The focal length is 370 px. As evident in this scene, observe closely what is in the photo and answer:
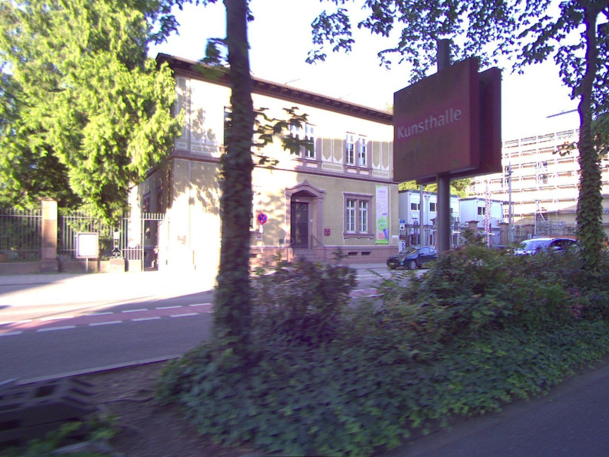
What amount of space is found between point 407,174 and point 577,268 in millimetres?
3225

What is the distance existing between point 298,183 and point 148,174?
9.85 meters

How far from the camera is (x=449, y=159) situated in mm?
4571

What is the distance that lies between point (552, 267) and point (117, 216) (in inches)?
728

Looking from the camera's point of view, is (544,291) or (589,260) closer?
(544,291)

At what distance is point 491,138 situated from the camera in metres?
4.67

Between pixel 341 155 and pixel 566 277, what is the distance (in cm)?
2013

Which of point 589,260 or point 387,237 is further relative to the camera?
point 387,237

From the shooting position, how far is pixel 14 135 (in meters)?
15.3

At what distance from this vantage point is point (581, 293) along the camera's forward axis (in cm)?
548

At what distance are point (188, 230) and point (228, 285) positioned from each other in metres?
7.91

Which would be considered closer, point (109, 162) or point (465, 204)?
point (109, 162)

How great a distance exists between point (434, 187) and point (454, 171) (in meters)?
0.33

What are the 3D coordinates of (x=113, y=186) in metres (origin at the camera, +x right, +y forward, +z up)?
(-9.83, 19.27, 2.09)

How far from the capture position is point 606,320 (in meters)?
5.45

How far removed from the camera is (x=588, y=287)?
5843 mm

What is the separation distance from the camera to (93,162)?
14.3 meters

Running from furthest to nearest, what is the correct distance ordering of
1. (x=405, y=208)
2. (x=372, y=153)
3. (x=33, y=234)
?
(x=405, y=208), (x=372, y=153), (x=33, y=234)

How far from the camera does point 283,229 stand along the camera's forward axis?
22.8m

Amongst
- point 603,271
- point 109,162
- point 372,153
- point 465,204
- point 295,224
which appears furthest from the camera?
point 465,204

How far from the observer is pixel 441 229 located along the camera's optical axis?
5050 mm

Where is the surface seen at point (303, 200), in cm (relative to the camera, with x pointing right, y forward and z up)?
(-8, 2463, 175)

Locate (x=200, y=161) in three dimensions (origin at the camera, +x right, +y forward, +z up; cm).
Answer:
(-555, 2005, 344)
